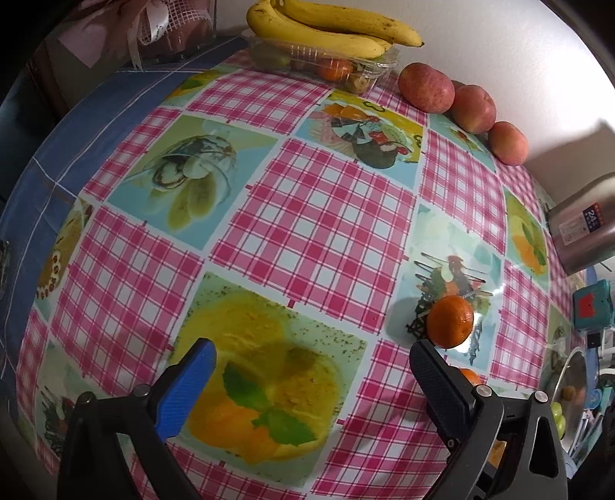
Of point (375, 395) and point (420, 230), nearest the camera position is point (375, 395).
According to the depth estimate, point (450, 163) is 20.5cm from the camera.
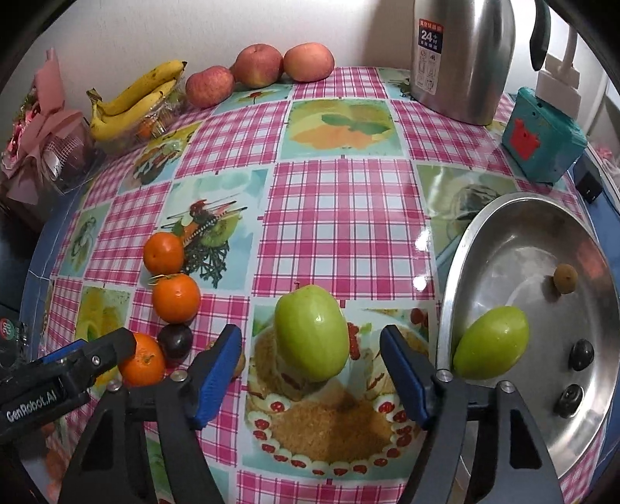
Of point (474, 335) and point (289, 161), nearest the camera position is point (474, 335).
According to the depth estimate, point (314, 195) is 17.9cm from the camera.
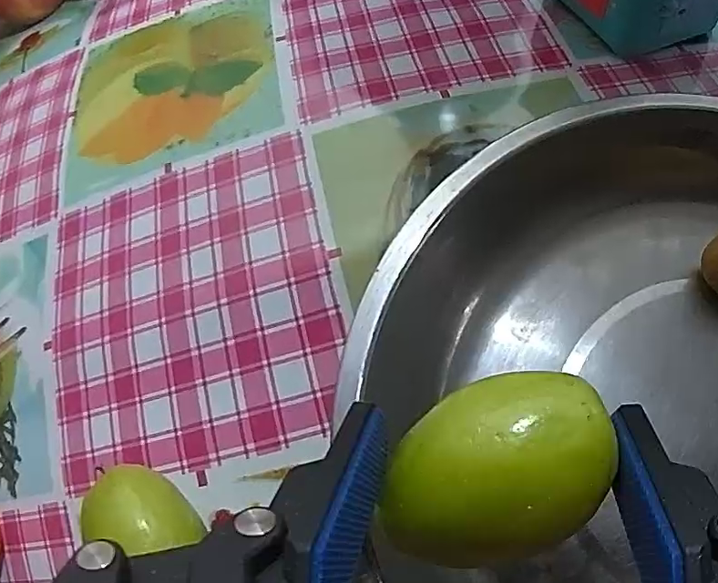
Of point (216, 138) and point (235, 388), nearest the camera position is point (235, 388).
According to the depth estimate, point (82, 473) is 18.2cm from the camera.
